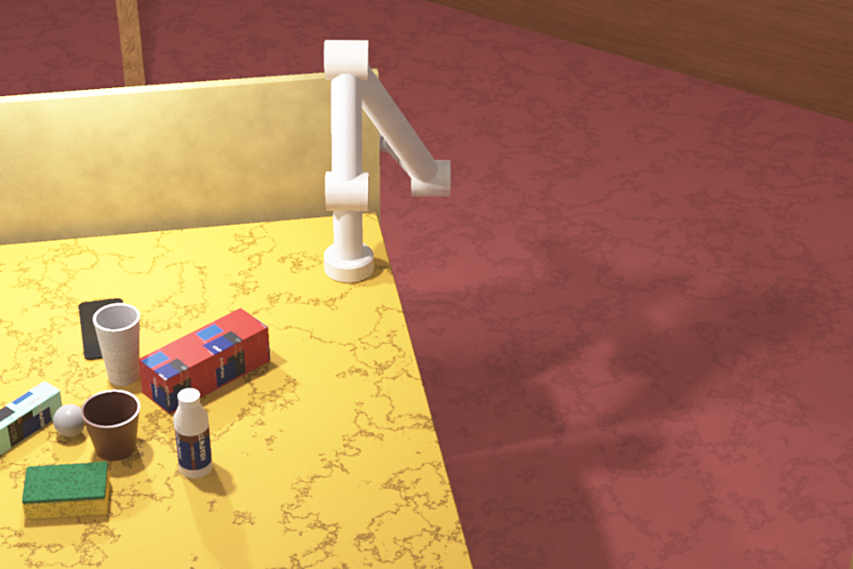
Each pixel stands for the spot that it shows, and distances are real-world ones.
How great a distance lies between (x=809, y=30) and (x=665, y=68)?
466 millimetres

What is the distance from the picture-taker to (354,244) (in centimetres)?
277.4

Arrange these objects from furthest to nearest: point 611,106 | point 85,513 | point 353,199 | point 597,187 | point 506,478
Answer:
point 611,106 > point 597,187 > point 506,478 > point 353,199 > point 85,513

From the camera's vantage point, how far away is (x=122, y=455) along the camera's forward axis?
242.3cm

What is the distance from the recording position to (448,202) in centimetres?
419.4

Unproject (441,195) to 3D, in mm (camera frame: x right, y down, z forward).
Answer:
(26, -159, 2954)

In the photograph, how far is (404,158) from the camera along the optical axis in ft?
9.438

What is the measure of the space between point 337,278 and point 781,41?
2.173 meters

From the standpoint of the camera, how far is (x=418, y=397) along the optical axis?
2.551m

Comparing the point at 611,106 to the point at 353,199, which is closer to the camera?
the point at 353,199

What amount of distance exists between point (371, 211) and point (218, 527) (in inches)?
33.83

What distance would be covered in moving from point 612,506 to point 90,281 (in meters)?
1.147

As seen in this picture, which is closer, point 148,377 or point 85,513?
point 85,513

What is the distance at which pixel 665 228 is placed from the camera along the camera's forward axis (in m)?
4.101

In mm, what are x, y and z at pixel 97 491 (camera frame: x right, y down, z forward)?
(-462, 290, 2320)

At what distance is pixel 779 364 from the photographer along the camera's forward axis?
3661 millimetres

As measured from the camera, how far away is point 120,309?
2554 millimetres
